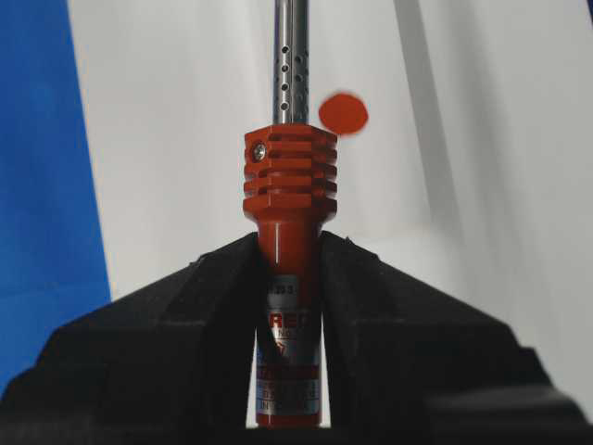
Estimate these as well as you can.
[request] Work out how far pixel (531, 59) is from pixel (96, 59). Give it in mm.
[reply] Roughly 193 mm in a straight line.
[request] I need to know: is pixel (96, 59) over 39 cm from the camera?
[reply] No.
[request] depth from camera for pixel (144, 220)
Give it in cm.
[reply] The depth is 26.5 cm.
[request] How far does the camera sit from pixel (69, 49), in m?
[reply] 0.281 m, roughly.
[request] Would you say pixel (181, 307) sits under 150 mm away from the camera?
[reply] Yes.
